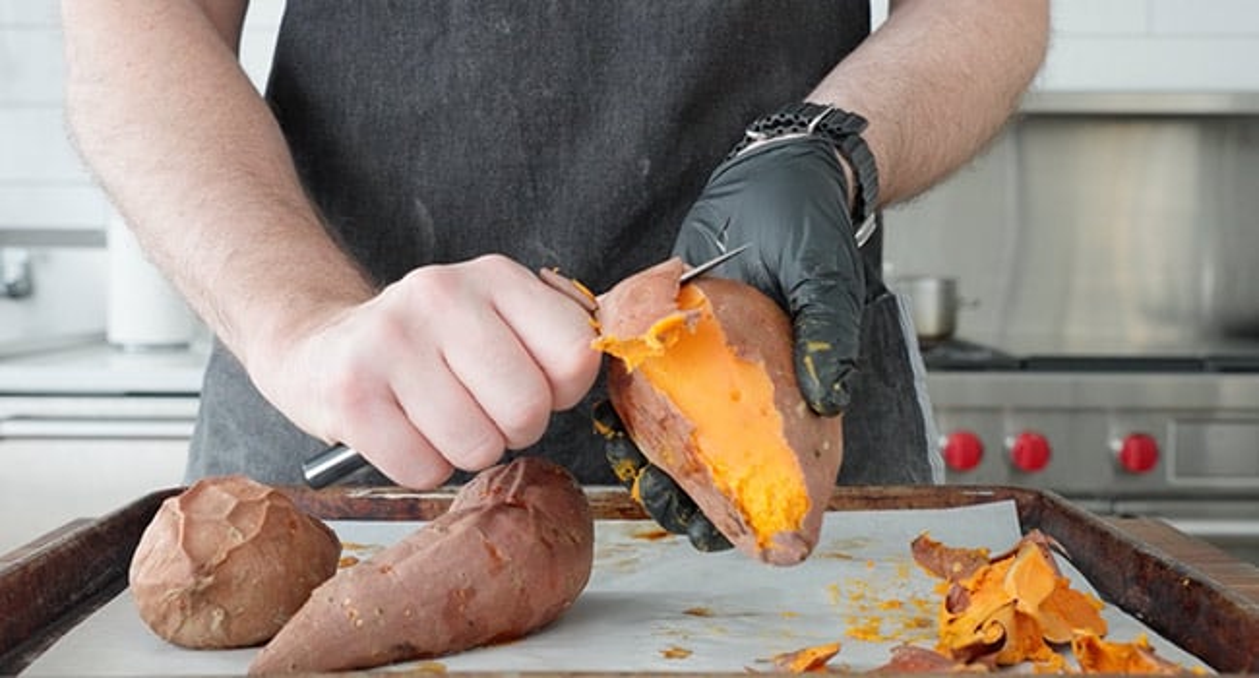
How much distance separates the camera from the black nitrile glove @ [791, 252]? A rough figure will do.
The distance from the camera to the black nitrile glove @ [791, 252] is 111 cm.
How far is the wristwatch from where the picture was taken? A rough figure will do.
The range from the camera to the wristwatch is 122 cm.
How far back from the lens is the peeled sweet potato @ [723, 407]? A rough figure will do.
The range from the camera to the peeled sweet potato @ [723, 407] is 108 cm.
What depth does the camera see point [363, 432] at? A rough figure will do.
The depth of point [363, 432] is 109 cm.
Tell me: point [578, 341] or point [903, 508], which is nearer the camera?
Of the two, point [578, 341] and point [903, 508], the one nearest the camera is point [578, 341].
